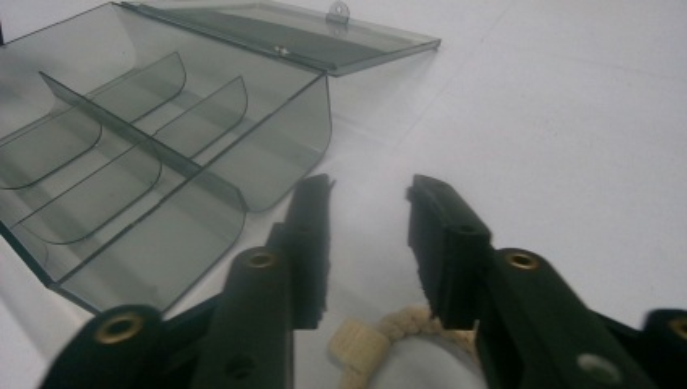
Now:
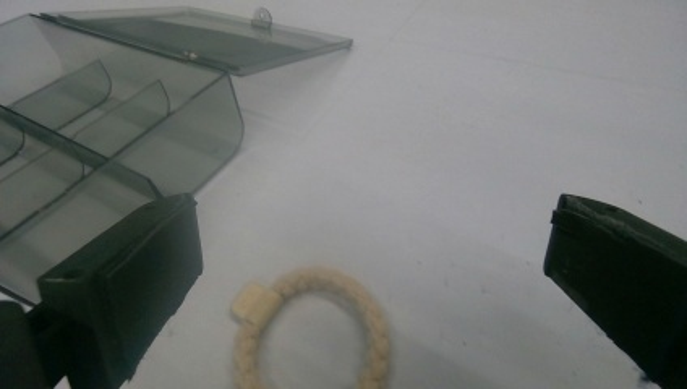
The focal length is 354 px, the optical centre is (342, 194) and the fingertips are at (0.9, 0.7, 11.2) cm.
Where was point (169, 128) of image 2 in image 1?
[260, 134]
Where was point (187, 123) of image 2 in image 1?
[277, 129]
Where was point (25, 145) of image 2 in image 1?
[101, 138]
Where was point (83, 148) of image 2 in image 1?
[169, 150]
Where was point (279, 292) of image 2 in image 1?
[386, 334]
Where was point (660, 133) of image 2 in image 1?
out of view
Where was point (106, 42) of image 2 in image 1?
[185, 34]
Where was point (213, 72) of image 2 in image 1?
[308, 71]
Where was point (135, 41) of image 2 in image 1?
[220, 33]
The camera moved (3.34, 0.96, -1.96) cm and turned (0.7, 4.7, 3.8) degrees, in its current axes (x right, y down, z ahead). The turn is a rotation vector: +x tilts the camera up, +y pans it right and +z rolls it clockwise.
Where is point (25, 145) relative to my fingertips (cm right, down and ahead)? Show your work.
In image 1: (101, 138)
Lens distortion: small
Corrected for the turn = (101, 138) rotated by (-0.7, -4.7, -3.8) degrees = (53, 157)
Shift in x = 53 - 25 = 28 px
Pixels from centre = 53 - 342 = -289 px
Depth = (focal length · move right - pixels from centre · move ahead) / shift = (354 · 3.34 - (-289) · (-1.96)) / 28 = (1182.36 - 566.44) / 28 = 615.92 / 28 = 22.0 cm
Right of the camera ≈ -20.0 cm
Down from the camera ≈ -3.1 cm
Offset = (right, down, depth) - fingertips = (-20.0, -3.1, 22.0) - (0.9, 0.7, 11.2) = (-20.9, -3.8, 10.8) cm
Between the fingers? no
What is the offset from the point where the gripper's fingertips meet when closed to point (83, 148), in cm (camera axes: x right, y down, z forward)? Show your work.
In image 1: (169, 150)
Lens distortion: small
Corrected for the turn = (169, 150) rotated by (-0.7, -4.7, -3.8) degrees = (129, 166)
Shift in x = 129 - 83 = 46 px
Pixels from centre = 129 - 342 = -213 px
Depth = (focal length · move right - pixels from centre · move ahead) / shift = (354 · 3.34 - (-213) · (-1.96)) / 46 = (1182.36 - 417.48) / 46 = 764.88 / 46 = 16.6 cm
Right of the camera ≈ -12.3 cm
Down from the camera ≈ -2.2 cm
Offset = (right, down, depth) - fingertips = (-12.3, -2.2, 16.6) - (0.9, 0.7, 11.2) = (-13.2, -2.9, 5.4) cm
Between the fingers? no
